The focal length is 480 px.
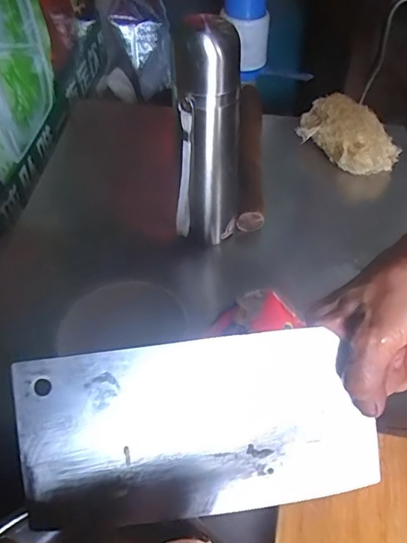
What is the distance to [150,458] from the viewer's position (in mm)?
303

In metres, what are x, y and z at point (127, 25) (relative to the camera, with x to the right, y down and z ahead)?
(-0.167, -0.541, 1.044)

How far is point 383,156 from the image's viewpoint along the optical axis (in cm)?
61.3

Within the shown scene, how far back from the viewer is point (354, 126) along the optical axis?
62.0 centimetres

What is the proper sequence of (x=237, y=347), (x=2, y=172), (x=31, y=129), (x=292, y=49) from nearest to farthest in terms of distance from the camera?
(x=237, y=347) → (x=2, y=172) → (x=31, y=129) → (x=292, y=49)

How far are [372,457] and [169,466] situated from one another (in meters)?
0.128

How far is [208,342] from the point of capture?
300 millimetres

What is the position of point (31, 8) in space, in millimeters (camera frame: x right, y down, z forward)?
(-240, -368, 676)

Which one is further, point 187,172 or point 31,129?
point 31,129

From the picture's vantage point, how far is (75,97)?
874 mm

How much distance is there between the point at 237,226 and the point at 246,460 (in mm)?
315

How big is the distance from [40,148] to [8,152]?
116 mm

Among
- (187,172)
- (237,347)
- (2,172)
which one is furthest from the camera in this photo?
(2,172)

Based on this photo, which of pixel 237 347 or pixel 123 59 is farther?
pixel 123 59

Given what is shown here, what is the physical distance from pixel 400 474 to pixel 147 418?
0.708 feet

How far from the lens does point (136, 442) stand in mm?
303

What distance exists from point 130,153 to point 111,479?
474mm

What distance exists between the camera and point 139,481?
11.89 inches

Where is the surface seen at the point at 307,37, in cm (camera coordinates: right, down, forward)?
(21.9, -49.3, 97.2)

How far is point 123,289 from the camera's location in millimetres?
573

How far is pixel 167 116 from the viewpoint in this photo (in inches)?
27.74

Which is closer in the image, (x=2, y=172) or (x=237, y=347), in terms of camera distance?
(x=237, y=347)

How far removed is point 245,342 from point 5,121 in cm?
49.3
